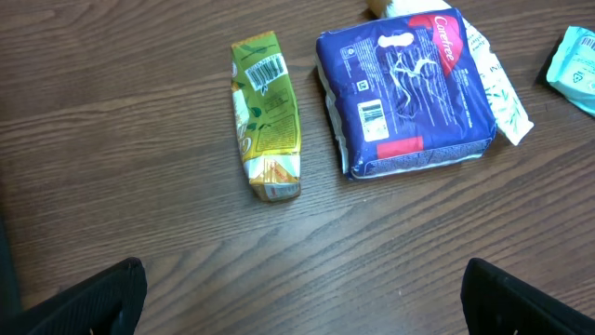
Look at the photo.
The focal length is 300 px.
(1) How far to the side of the end effector does the yellow-green packet at pixel column 265, row 103 lie? Tell me briefly.
Solution: About 2.7 centimeters left, I think.
(2) How far forward along the gripper's axis does the teal packet at pixel column 571, row 73 sit relative to the gripper's fingertips? Tell me briefly.
Solution: About 24.4 centimeters, forward only.
(3) Are your fingers closer to the barcode at pixel column 270, row 69 or the crinkled pale packet at pixel column 513, row 122? Answer in a sentence.
Solution: The barcode is the nearer one.
(4) If I want the jaws centered on the yellow-green packet at pixel column 265, row 103 vertically in the wrist view, how far up or down do I go? Tell me briefly.
Solution: A correction of 0.9 centimeters up.
